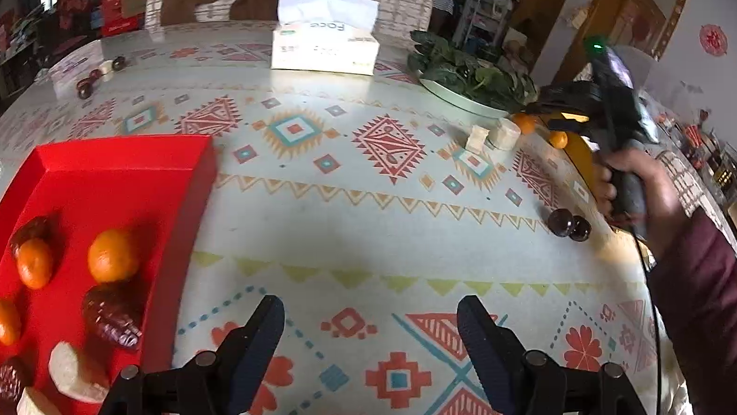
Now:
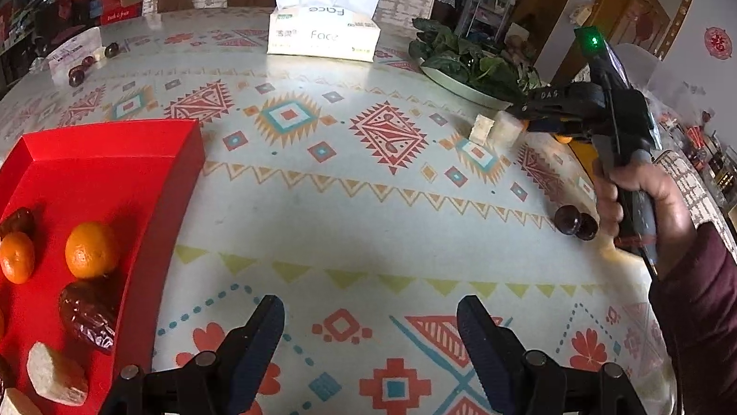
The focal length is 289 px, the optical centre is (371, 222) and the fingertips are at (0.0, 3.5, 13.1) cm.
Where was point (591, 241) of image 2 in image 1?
[584, 242]
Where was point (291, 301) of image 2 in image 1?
[301, 300]
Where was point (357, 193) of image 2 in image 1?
[361, 202]
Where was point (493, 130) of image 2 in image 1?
[488, 138]
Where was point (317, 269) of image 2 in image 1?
[324, 271]
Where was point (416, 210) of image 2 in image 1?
[415, 217]
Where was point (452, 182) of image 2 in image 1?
[449, 190]
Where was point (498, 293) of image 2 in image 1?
[493, 292]
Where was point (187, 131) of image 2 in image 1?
[201, 147]
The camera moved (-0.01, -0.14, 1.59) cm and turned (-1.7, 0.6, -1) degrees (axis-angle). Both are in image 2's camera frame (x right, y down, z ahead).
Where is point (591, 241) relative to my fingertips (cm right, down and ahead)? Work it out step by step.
In image 1: (584, 242)
Lens distortion: too large to triangulate
Depth ~ 23.8 cm
Right of the camera ~ 23.0 cm
Down from the camera ~ 2.0 cm
From the fingertips = (right, down, depth) - fingertips = (23.0, 2.0, 23.8) - (0.0, 3.5, 13.1) = (23.0, -1.5, 10.7) cm
Between the fingers? no
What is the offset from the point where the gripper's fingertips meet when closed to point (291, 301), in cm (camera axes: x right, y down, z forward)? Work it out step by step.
In image 1: (301, 300)
Lens distortion: small
Without the rotation = (301, 300) rotated by (1.7, -0.6, 1) degrees = (297, 290)
Shift in y = 290 - 301 = -11 px
Pixels from centre = 290 - 222 = 68 px
Depth = (focal length * move down - pixels from centre * move ahead) / shift = (289 * (-0.14) - 68 * 1.59) / (-11) = (-40.46 - 108.12) / (-11) = -148.58 / (-11) = 13.5 cm
Right of the camera ~ -3.9 cm
Down from the camera ~ 3.9 cm
From the fingertips = (right, down, depth) - fingertips = (-3.9, 3.9, 13.5) - (0.0, 3.5, 13.1) = (-3.9, 0.4, 0.4) cm
Between the fingers? maybe
